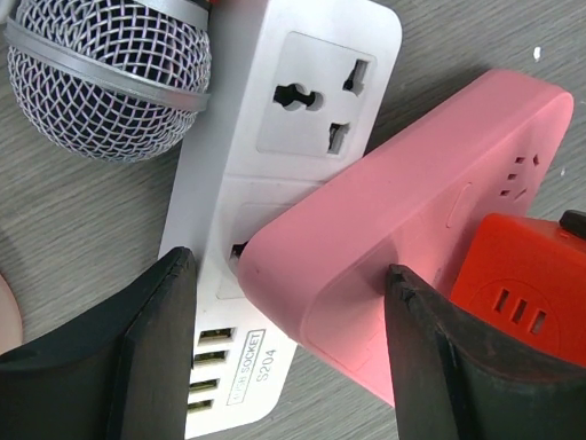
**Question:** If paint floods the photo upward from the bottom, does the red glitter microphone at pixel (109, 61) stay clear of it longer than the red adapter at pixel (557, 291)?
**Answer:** Yes.

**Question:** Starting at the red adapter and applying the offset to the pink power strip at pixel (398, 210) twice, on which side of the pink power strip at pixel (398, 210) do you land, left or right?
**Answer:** Left.

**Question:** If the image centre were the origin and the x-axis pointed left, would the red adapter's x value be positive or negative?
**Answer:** Negative.

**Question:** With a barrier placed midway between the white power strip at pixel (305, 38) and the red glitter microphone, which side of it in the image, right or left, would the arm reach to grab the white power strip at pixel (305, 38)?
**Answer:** Right.

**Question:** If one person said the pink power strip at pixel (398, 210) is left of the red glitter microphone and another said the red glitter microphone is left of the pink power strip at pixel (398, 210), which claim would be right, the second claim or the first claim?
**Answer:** The second claim.

